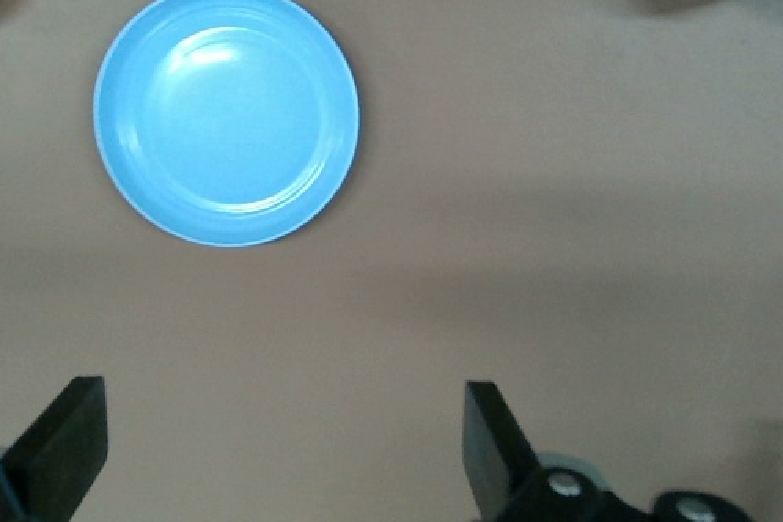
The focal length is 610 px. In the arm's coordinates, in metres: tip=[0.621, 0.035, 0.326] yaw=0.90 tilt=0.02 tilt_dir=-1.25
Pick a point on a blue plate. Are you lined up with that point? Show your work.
Blue plate: at (227, 99)
Going straight down, the gripper lands at: (317, 197)
Offset right in the image ≈ -0.069 m
Offset up in the image ≈ 0.076 m
Image right, in the arm's axes = (cos(yaw), sin(yaw)) = (cos(0.90), sin(0.90)) = (0.622, 0.783)
Image up, in the arm's axes = (-sin(yaw), cos(yaw)) = (-0.783, 0.622)
Move = offset right × image right + offset up × image up = -0.069 × (0.622, 0.783) + 0.076 × (-0.783, 0.622) = (-0.102, -0.007) m
Target = tip + move = (0.621, 0.035) + (-0.102, -0.007) = (0.519, 0.028) m
Distance to move = √((-0.102)² + (-0.007)²) = 0.102 m
Lined up (within 0.02 m)? 0.102 ≥ 0.02, so no
